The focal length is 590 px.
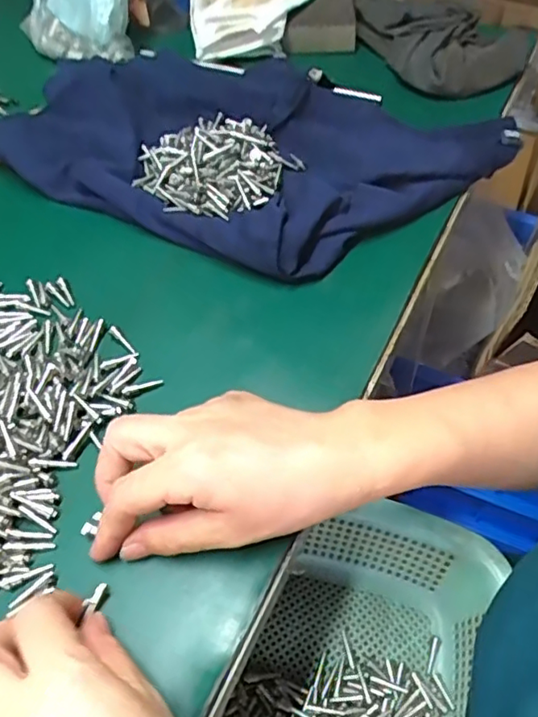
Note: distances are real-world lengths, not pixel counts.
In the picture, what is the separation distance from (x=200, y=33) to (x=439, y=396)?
0.44 meters

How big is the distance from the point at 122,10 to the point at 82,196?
0.23m

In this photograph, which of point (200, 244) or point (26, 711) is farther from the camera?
point (200, 244)

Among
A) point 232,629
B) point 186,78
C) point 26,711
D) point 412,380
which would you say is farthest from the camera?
point 412,380

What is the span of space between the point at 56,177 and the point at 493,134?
1.136 feet

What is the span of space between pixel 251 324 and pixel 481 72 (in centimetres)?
34.8

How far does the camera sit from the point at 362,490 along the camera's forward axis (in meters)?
0.28

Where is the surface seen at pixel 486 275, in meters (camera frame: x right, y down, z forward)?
(0.238, -0.090, 0.641)

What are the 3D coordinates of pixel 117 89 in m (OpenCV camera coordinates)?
(-0.119, -0.213, 0.486)

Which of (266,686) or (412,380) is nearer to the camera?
(266,686)

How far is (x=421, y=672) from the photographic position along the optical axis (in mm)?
381

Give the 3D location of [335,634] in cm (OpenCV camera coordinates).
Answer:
(4.5, 18.8, 39.2)

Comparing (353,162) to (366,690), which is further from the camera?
(353,162)

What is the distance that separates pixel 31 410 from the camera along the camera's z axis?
13.34 inches

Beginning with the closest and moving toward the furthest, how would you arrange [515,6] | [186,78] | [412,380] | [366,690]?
[366,690], [186,78], [412,380], [515,6]

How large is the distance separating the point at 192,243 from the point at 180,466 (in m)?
0.20

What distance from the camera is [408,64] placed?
548 millimetres

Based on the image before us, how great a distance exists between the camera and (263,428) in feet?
0.92

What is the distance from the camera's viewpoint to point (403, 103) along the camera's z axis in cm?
53.2

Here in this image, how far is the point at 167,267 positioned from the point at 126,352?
7.4 cm

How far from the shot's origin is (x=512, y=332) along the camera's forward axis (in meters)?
0.51

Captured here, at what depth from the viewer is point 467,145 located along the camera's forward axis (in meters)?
0.46

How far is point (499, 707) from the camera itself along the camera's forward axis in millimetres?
204
